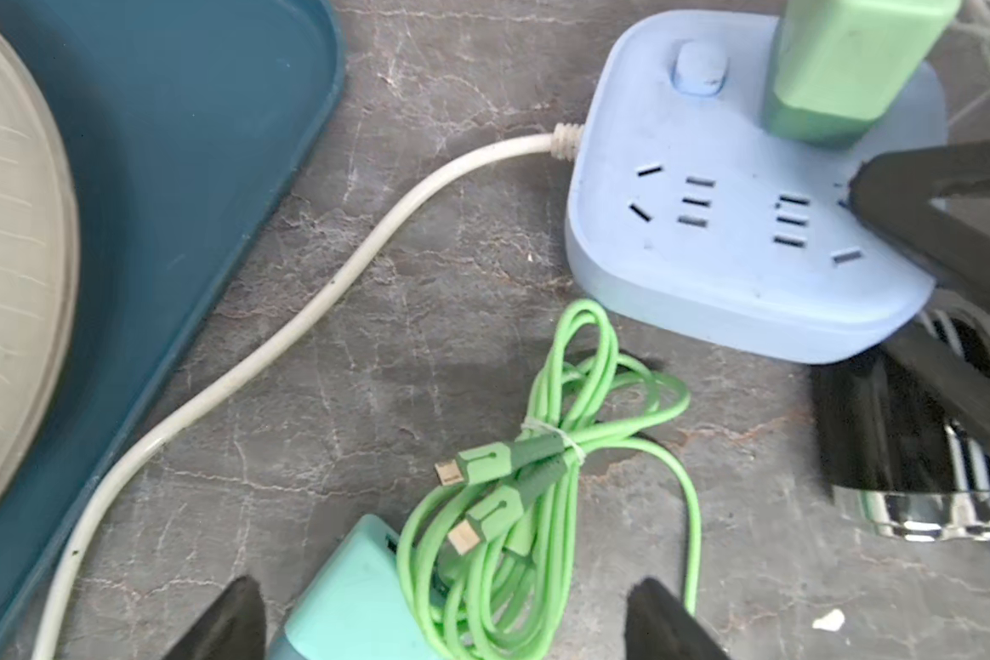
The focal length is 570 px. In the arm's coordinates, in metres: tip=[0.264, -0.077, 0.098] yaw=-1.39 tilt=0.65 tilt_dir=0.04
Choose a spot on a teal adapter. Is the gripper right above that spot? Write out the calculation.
Teal adapter: at (356, 632)
Going straight down, the gripper lands at: (422, 509)
Error right in the image ≈ -0.018 m
Error up in the image ≈ -0.029 m
Image right, in the arm's axes = (cos(yaw), sin(yaw)) = (cos(-1.39), sin(-1.39)) = (0.180, -0.984)
Image up, in the arm's axes = (-sin(yaw), cos(yaw)) = (0.984, 0.180)
Move = error right · image right + error up · image up = -0.018 · (0.180, -0.984) + (-0.029) · (0.984, 0.180) = (-0.032, 0.012) m
Goal = tip + move = (0.264, -0.077) + (-0.032, 0.012) = (0.232, -0.065) m
Distance to move = √((-0.032)² + 0.012²) = 0.034 m
Lined up (within 0.02 m)? 0.034 ≥ 0.02, so no
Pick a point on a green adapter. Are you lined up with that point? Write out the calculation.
Green adapter: at (864, 22)
Going straight down, the gripper lands at: (422, 509)
Error right in the image ≈ 0.088 m
Error up in the image ≈ 0.102 m
Image right, in the arm's axes = (cos(yaw), sin(yaw)) = (cos(-1.39), sin(-1.39)) = (0.180, -0.984)
Image up, in the arm's axes = (-sin(yaw), cos(yaw)) = (0.984, 0.180)
Move = error right · image right + error up · image up = 0.088 · (0.180, -0.984) + 0.102 · (0.984, 0.180) = (0.116, -0.068) m
Goal = tip + move = (0.264, -0.077) + (0.116, -0.068) = (0.380, -0.145) m
Distance to move = √(0.116² + (-0.068)²) = 0.134 m
Lined up (within 0.02 m)? 0.134 ≥ 0.02, so no
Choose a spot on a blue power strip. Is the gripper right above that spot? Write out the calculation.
Blue power strip: at (741, 235)
Going straight down, the gripper lands at: (422, 509)
Error right in the image ≈ 0.078 m
Error up in the image ≈ 0.067 m
Image right, in the arm's axes = (cos(yaw), sin(yaw)) = (cos(-1.39), sin(-1.39)) = (0.180, -0.984)
Image up, in the arm's axes = (-sin(yaw), cos(yaw)) = (0.984, 0.180)
Move = error right · image right + error up · image up = 0.078 · (0.180, -0.984) + 0.067 · (0.984, 0.180) = (0.080, -0.065) m
Goal = tip + move = (0.264, -0.077) + (0.080, -0.065) = (0.344, -0.142) m
Distance to move = √(0.080² + (-0.065)²) = 0.103 m
Lined up (within 0.02 m)? 0.103 ≥ 0.02, so no
